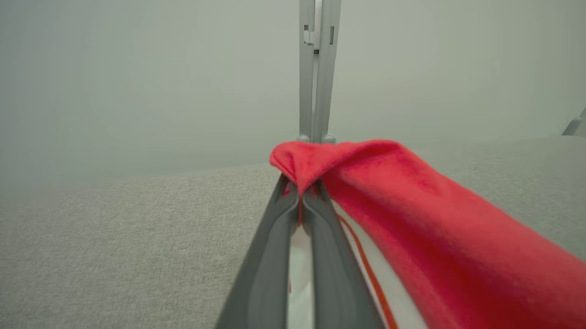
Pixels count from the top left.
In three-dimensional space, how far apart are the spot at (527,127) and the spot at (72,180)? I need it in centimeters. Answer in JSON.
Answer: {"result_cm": 137.6}
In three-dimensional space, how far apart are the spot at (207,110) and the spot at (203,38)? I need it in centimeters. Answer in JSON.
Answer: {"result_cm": 15.4}
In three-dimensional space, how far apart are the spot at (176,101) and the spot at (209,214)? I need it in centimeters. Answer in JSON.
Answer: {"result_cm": 38.0}
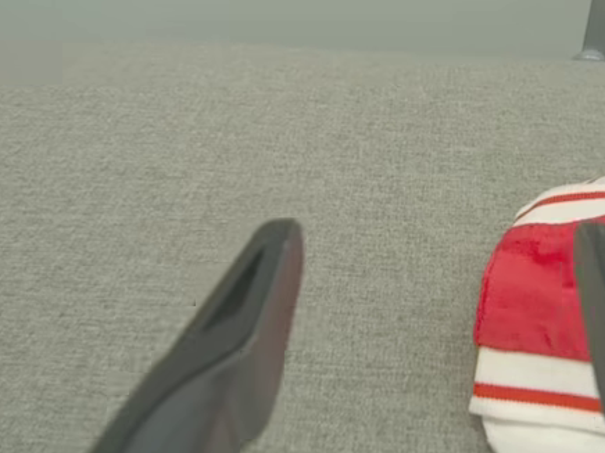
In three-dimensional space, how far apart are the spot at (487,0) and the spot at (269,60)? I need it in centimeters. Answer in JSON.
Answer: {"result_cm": 35.5}
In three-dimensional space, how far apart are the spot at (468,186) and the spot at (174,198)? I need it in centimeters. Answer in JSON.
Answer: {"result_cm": 11.2}
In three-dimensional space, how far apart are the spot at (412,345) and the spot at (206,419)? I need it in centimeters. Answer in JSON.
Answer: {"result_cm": 13.2}
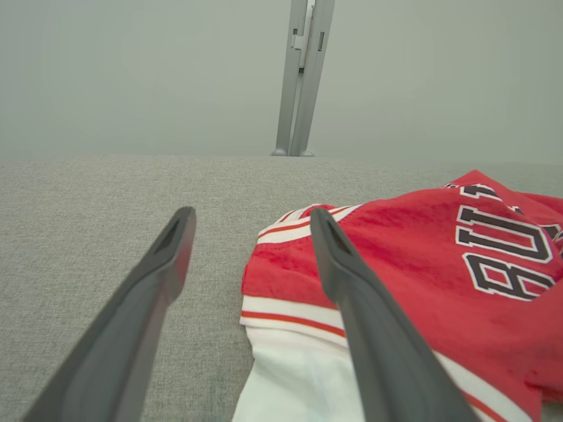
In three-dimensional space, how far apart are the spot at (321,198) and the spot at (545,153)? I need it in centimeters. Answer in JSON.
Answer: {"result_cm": 89.6}
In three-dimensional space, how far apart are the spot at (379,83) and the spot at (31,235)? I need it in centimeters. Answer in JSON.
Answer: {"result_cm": 67.9}
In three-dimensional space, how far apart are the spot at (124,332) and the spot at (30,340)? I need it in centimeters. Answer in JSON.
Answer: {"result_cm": 15.4}
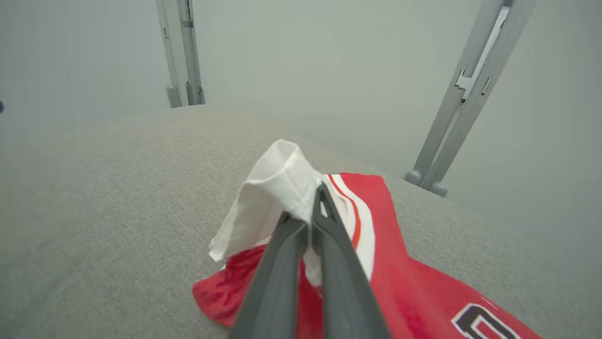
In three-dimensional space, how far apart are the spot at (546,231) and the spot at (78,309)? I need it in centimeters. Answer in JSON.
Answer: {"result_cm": 77.9}
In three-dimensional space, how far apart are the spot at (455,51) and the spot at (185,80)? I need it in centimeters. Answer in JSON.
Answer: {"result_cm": 102.6}
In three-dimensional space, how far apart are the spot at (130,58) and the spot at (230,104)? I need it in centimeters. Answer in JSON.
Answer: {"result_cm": 38.7}
